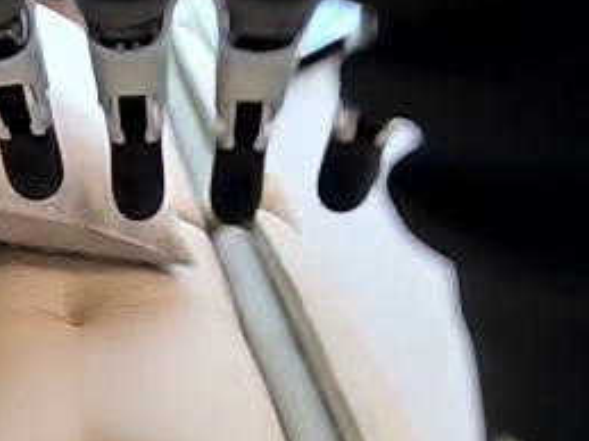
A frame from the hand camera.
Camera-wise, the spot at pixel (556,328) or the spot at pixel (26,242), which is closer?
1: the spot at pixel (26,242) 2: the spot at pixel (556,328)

2: the spot at pixel (556,328)

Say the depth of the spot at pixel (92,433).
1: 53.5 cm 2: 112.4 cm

1: 53.5 cm

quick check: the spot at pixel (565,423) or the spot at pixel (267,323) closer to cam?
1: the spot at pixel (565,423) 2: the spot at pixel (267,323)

1: the spot at pixel (565,423)

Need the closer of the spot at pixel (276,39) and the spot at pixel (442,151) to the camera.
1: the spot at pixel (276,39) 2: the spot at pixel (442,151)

2: the spot at pixel (442,151)

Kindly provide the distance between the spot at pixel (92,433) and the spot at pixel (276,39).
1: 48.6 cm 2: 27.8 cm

1: 48.6 cm

